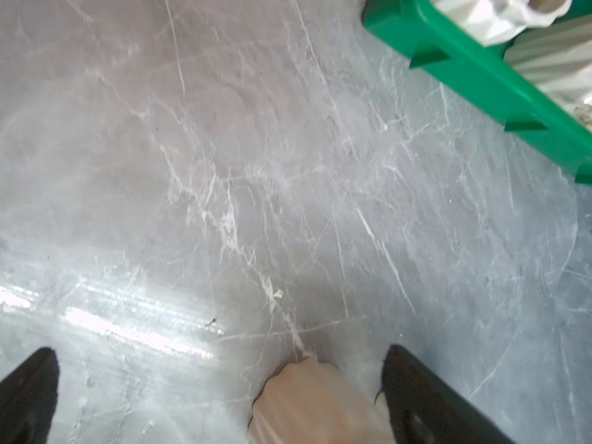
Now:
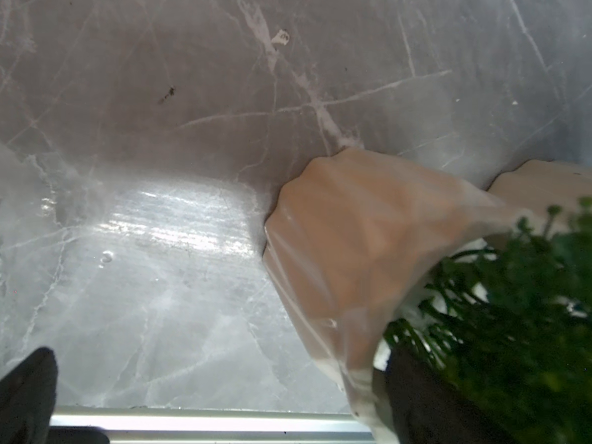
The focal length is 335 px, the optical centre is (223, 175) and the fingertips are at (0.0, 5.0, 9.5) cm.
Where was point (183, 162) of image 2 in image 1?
[211, 362]
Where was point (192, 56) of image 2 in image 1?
[229, 302]
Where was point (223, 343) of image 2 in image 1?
out of view
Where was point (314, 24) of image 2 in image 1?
[297, 287]
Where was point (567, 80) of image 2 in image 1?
[428, 324]
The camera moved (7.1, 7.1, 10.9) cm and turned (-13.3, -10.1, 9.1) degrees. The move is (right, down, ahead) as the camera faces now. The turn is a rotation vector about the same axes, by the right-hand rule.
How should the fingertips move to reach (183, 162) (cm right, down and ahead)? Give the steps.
Same point in image 1: (211, 362)
Lens distortion: small
Without the rotation = (211, 362) rotated by (13.3, 10.1, -9.1) degrees = (290, 268)
Disparity in x = 290 - 183 = 107 px
Pixels from centre = 290 - 223 = 67 px
Depth = (focal length * move right - pixels from centre * move ahead) / disparity = (335 * 7.1 - 67 * 10.9) / 107 = (2378.5 - 730.3) / 107 = 1648.2 / 107 = 15.4 cm
Right of the camera = (x - centre x) * depth / focal length = (183 - 223) * 15.4 / 335 = -1.8 cm
Down from the camera = (y - centre y) * depth / focal length = (162 - 175) * 15.4 / 335 = -0.6 cm
From the fingertips = (right, down, depth) - fingertips = (-1.8, -0.6, 15.4) - (0.0, 5.0, 9.5) = (-1.8, -5.6, 5.9) cm
Would the fingertips close on that exact spot? no
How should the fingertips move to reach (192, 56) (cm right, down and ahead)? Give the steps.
Same point in image 1: (229, 302)
Lens distortion: small, but non-square pixels can throw off triangulation
Estimated depth: about 14.4 cm
Right of the camera: about -1.3 cm
Down from the camera: about -4.8 cm
From the fingertips = (right, down, depth) - fingertips = (-1.3, -4.8, 14.4) - (0.0, 5.0, 9.5) = (-1.3, -9.8, 4.9) cm
Would the fingertips close on that exact spot? no
